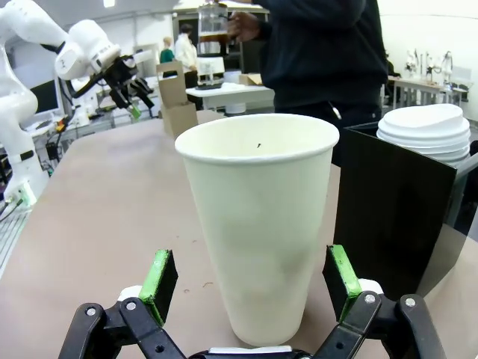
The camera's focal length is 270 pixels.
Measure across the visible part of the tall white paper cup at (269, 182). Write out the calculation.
Actual size ≈ 13.6 cm
Endpoints: (249, 115), (306, 300)
Apparent size = √((306 − 249)² + (300 − 115)²) = 194 px
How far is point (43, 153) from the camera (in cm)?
204.1
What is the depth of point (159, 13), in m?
5.48
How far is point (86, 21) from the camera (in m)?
0.58
